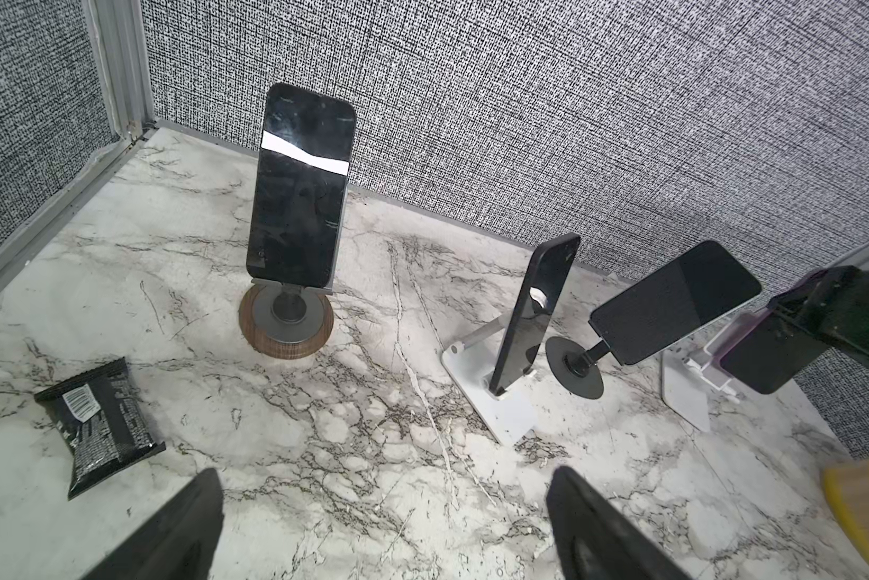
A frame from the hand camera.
Prompt: How far is the phone at (307, 141) laterally from where the fingertips are? Roughly is fine.
Response: 6 cm to the left

Prompt: find the forward offset of the phone at (307, 141) from the fingertips along the approach axis
Roughly is fine.
Response: 24 cm

Prompt: To get my fingers lined up with the white stand at (508, 412), which way and how far do I move sideways? Roughly is fine.
Response: 14 cm to the right

Prompt: From the wrist camera view, how far is the round wooden-based stand at (300, 331) from the fingertips? Roughly is fine.
Response: 27 cm

Prompt: Would the white stand at (508, 412) remain out ahead of the end effector after it moves 50 cm forward? (yes/no)
Response: No

Prompt: How far to go forward till I'm level with the black snack packet? Roughly is fine.
Response: 12 cm

